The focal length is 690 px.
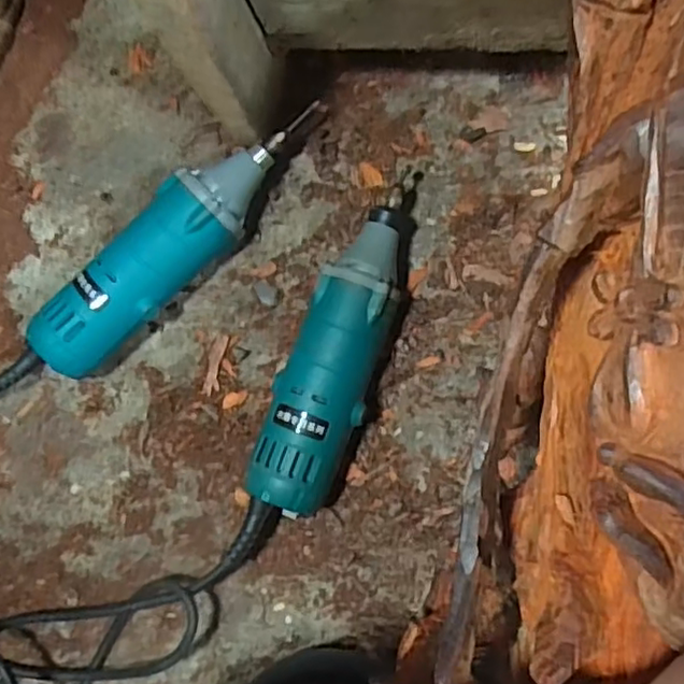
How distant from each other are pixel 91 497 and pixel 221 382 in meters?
0.119

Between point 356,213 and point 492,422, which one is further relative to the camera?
point 356,213

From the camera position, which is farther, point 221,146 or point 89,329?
point 221,146

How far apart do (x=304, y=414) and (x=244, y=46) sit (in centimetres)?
21.3

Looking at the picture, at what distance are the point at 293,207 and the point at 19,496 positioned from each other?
0.896 feet

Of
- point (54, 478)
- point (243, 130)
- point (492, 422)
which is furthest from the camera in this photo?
point (54, 478)

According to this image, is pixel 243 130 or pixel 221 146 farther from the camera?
pixel 221 146

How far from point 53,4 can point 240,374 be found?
0.304m

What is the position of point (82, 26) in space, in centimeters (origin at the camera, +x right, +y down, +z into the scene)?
(-18.9, -22.9, 49.9)

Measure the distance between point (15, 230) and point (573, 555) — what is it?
43.2cm

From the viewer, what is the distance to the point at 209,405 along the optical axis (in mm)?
463

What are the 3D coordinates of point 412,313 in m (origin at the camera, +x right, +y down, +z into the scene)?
(0.047, -0.019, 0.458)

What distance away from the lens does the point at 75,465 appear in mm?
471

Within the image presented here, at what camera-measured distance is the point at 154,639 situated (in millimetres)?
453

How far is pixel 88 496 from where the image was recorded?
0.468 meters

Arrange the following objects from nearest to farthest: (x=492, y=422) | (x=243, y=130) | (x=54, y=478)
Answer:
(x=492, y=422)
(x=243, y=130)
(x=54, y=478)

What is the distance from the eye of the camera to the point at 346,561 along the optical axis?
1.471 ft

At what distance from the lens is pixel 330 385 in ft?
1.344

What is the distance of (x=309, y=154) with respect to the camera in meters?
0.479

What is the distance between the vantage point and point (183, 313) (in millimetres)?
472

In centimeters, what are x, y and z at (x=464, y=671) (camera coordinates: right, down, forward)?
(4.4, 11.9, 24.7)

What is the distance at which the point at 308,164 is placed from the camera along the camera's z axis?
18.84 inches

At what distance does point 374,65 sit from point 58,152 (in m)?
0.235
